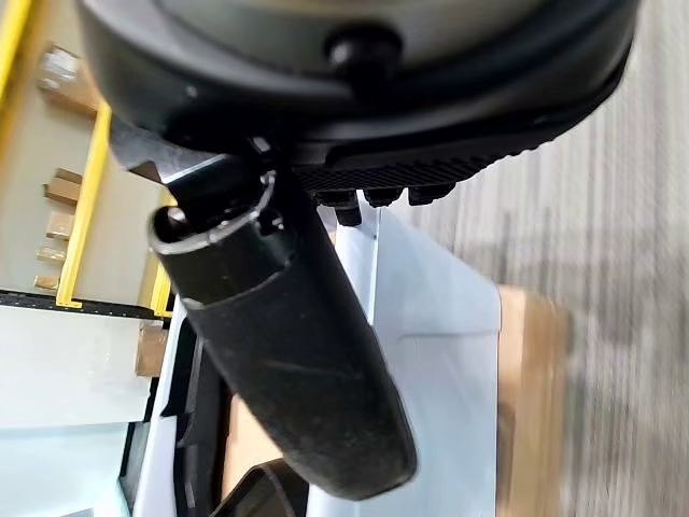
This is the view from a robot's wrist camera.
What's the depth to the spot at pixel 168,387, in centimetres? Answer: 48.6
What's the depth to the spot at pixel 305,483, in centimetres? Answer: 27.2
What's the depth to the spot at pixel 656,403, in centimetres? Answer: 43.9
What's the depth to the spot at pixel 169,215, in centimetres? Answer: 6.4
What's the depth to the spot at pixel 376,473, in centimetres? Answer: 8.6
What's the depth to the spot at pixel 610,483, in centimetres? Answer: 45.7
